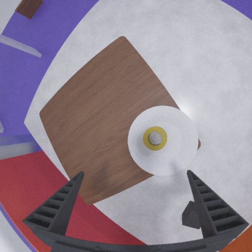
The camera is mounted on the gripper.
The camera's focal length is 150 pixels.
To line up with the cube, the gripper must shift right.
Looking down the gripper's axis, the fingertips are behind the cube by 6.7 cm.
To be level with the roll of tape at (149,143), the gripper must still advance 17.4 cm.
The roll of tape lies to the gripper's right.
The gripper's vertical error to the cube, expressed in its own frame, is 20.8 cm down.
